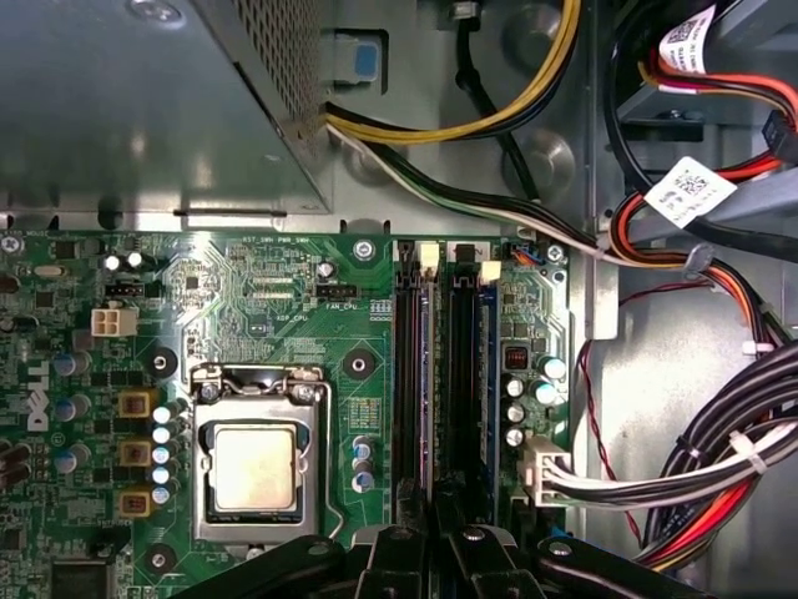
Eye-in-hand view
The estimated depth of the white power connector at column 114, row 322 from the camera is 178 mm.
